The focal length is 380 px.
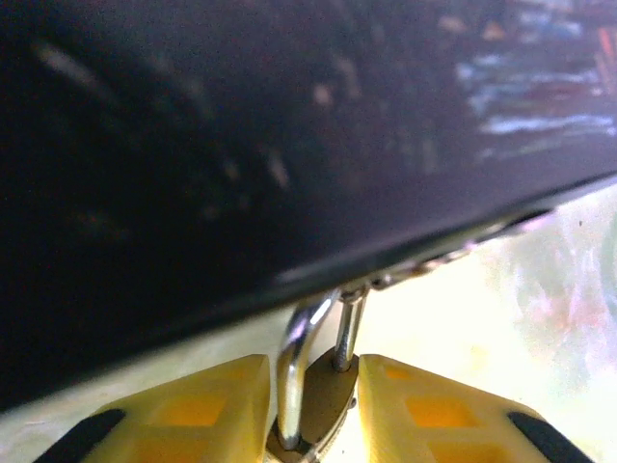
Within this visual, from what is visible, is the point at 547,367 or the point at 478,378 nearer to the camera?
the point at 478,378

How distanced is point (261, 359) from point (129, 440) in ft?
0.109

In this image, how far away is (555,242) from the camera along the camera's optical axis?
197 mm

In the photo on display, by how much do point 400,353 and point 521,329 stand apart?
0.246ft

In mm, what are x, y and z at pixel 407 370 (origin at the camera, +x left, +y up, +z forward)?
(-21, -29, 79)

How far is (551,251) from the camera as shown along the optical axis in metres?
0.194

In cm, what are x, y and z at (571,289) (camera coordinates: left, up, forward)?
(-13.9, -3.1, 19.9)

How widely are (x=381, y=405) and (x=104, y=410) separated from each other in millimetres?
48

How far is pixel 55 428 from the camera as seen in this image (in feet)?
0.262

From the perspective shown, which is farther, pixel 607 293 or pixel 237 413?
pixel 607 293

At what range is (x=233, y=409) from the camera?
6.4cm

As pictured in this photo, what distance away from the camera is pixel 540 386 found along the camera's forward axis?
0.565 feet

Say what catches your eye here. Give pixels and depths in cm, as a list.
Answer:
- padlock [323,410]: 10.0 cm

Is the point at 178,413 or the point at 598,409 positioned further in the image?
the point at 598,409

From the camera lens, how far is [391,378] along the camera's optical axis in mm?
76

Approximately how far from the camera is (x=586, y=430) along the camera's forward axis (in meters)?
0.187

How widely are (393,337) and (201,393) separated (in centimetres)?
7.9

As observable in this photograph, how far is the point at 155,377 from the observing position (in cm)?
9.1
